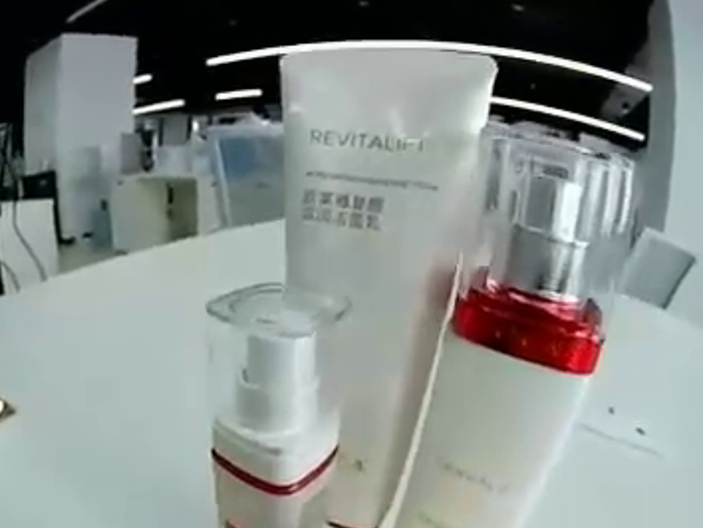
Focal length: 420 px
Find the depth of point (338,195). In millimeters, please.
I'd estimate 108 mm.
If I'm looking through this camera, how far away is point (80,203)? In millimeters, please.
About 3732 mm from the camera.
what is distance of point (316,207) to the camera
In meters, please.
Roughly 0.111 m from the viewpoint.
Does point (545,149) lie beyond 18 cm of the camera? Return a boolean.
false
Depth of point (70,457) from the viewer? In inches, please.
That's 7.0 in.
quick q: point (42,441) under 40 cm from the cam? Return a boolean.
true
